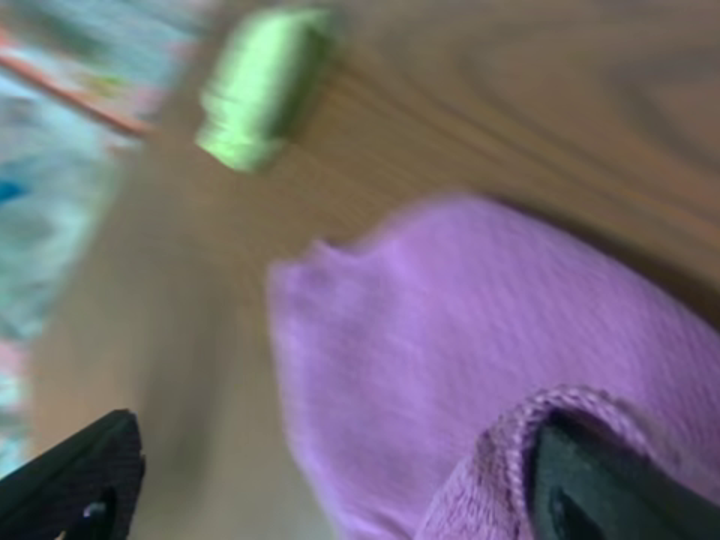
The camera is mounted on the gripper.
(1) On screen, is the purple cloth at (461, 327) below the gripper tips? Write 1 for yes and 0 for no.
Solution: 0
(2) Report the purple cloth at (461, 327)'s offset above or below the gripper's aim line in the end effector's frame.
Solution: down 5.5 cm
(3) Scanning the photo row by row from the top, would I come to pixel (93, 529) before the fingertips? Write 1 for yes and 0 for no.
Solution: 0
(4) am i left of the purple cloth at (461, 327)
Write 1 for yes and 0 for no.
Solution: 1
